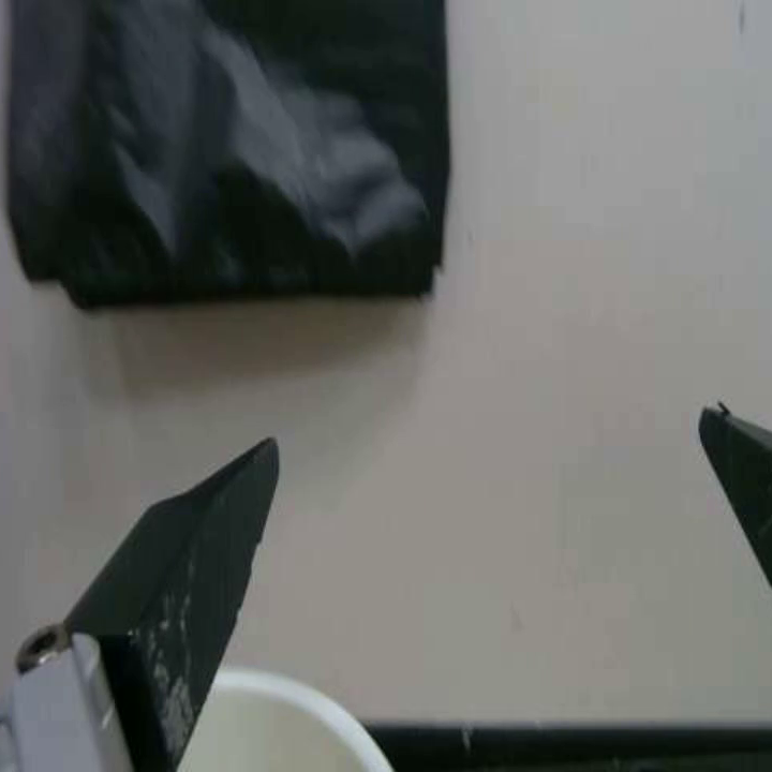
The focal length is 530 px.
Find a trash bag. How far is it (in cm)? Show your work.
Position in the image: (208, 148)
Edges: (8, 153), (448, 153)
Size in the image = 448 − 8 = 440 px
Physical size ≈ 32.4 cm
Depth = focal length × physical size / size in the image = 530 × 32.4 / 440 = 39.0 cm
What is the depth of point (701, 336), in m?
0.507
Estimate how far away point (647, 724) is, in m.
0.598
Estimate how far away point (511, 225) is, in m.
0.482
